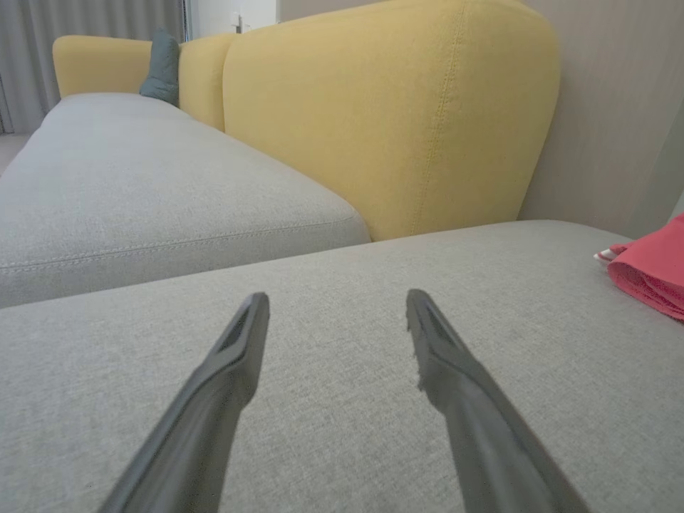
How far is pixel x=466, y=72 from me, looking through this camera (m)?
about 0.500 m
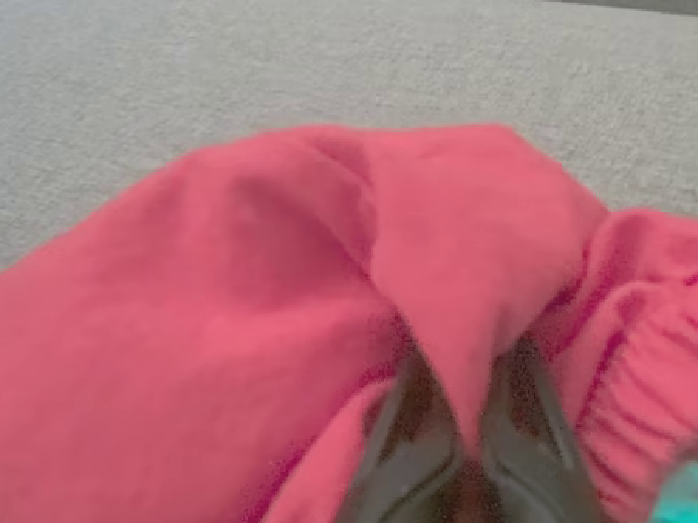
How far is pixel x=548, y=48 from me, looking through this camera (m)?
about 0.237 m
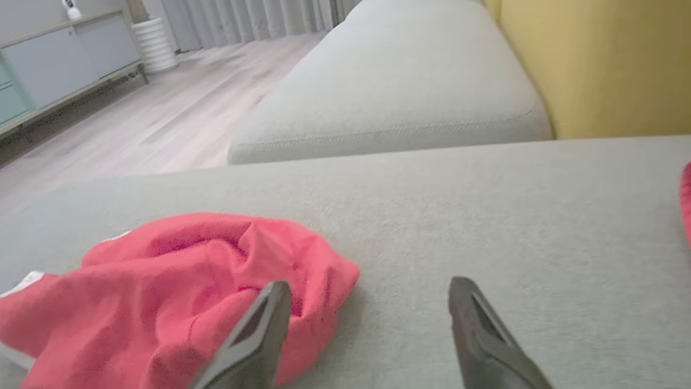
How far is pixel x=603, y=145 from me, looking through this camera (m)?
about 0.405 m
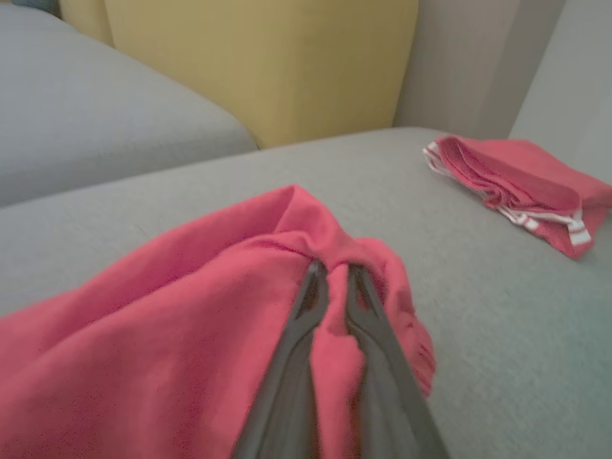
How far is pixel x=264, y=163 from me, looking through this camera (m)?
about 0.371 m
